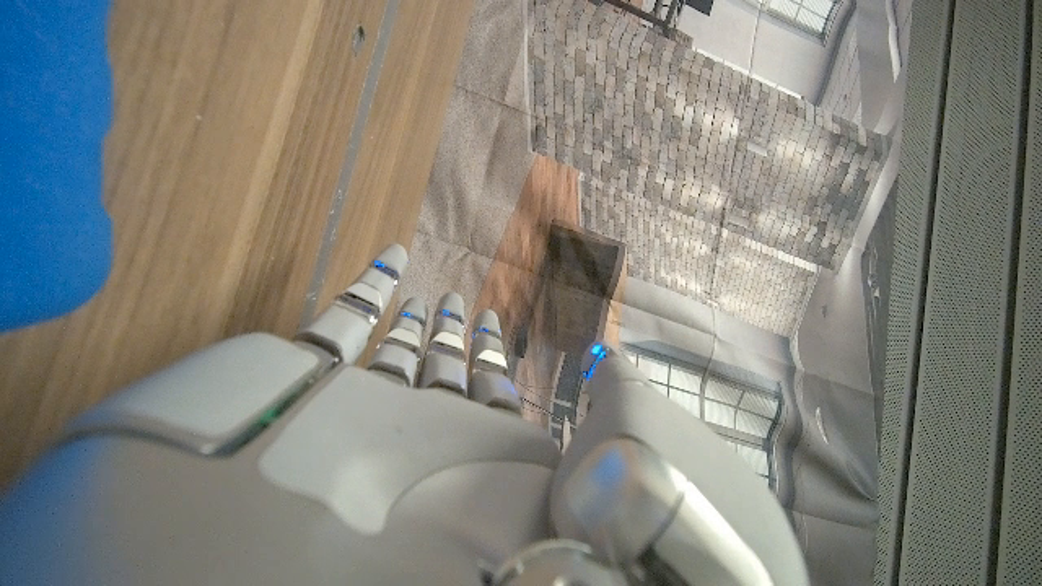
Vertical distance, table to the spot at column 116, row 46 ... 0.000 m
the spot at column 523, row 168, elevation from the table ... 0.125 m
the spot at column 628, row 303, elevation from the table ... 0.330 m
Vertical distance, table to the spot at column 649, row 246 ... 0.347 m
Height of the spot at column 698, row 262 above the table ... 0.437 m
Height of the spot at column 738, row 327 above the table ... 0.521 m
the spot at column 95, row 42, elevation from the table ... 0.000 m
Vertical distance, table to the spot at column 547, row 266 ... 0.194 m
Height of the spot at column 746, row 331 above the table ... 0.537 m
